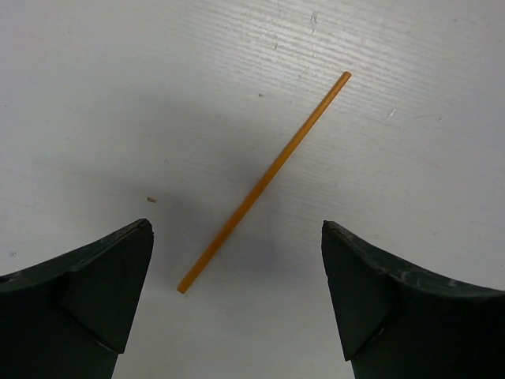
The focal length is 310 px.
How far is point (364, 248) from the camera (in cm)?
10.4
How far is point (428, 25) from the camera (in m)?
0.17
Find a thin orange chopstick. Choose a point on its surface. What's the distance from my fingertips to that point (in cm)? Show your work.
Where the fingertips would meet: at (235, 227), depth ≈ 14.9 cm
Thin orange chopstick: at (249, 200), depth ≈ 21.0 cm
Ahead = object depth − fingertip depth = 21.0 − 14.9 = 6.1 cm
Right of the fingertips ≈ 0.8 cm
Down from the fingertips ≈ -1.1 cm
Total distance = √(ahead² + right² + down²) = √(6.1² + 0.8² + (-1.1)²) = 6.2 cm
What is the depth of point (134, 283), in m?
0.13
